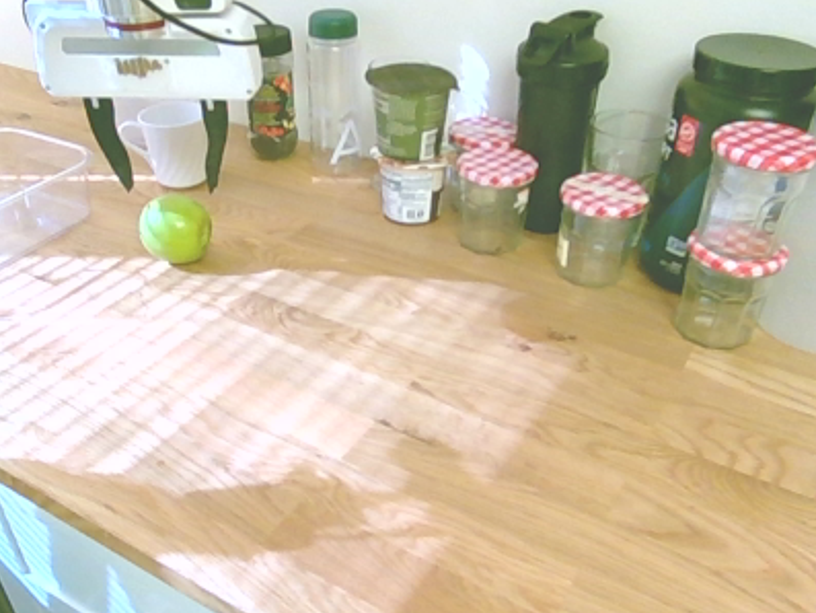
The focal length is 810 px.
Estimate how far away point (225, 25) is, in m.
0.679
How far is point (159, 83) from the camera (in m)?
0.722
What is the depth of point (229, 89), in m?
0.720
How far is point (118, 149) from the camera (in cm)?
77.4
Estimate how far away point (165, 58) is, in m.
0.708
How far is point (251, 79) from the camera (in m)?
0.712
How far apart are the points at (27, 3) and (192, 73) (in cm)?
15.2
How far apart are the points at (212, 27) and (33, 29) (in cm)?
16.1
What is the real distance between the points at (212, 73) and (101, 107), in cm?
11.8
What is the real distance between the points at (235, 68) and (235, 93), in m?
0.023
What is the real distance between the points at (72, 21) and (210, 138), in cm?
14.9
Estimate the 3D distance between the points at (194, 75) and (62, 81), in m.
0.123
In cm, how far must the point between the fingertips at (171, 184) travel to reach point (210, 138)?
7.3
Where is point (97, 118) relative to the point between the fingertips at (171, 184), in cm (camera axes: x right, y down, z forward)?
-5.8, -5.0, -4.9
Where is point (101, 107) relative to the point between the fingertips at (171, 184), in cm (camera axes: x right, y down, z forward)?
-5.2, -5.8, -5.5
